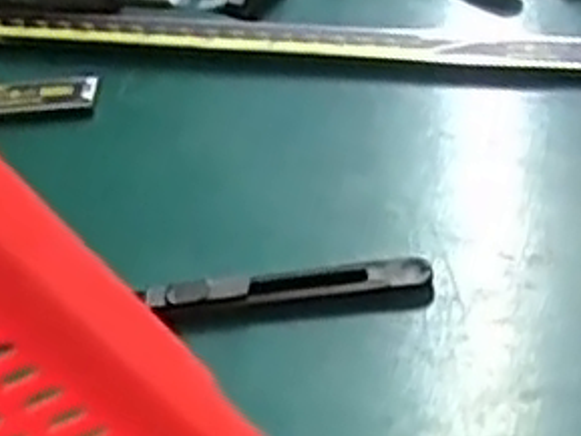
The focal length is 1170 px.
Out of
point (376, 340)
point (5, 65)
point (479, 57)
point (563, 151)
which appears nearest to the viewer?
point (376, 340)

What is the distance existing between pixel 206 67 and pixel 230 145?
1.71 inches

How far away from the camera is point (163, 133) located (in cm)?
41.5

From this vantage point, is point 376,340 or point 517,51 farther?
point 517,51

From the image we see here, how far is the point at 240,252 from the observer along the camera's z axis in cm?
38.3

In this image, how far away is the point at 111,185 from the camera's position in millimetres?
412

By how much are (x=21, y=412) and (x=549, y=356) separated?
0.483 feet

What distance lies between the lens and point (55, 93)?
1.416 feet

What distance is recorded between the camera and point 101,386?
24.1 centimetres

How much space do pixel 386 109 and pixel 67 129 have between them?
0.377 feet

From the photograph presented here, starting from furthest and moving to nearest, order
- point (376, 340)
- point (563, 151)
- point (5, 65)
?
1. point (5, 65)
2. point (563, 151)
3. point (376, 340)

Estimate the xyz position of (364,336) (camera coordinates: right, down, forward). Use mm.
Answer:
(21, 34, 337)

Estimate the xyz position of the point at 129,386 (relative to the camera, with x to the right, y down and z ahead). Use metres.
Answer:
(-0.032, 0.034, 0.242)

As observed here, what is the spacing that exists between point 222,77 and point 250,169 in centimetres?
4.7

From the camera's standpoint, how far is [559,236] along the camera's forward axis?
1.144 ft

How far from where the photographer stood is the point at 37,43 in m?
0.452

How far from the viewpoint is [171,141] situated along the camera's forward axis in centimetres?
41.2

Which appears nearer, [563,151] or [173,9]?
[563,151]

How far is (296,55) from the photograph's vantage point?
425 mm

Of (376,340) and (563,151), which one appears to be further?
(563,151)

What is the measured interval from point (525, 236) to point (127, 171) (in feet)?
0.472

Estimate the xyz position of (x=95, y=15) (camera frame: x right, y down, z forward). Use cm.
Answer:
(-7.4, -7.7, 45.1)

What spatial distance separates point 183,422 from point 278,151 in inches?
6.31
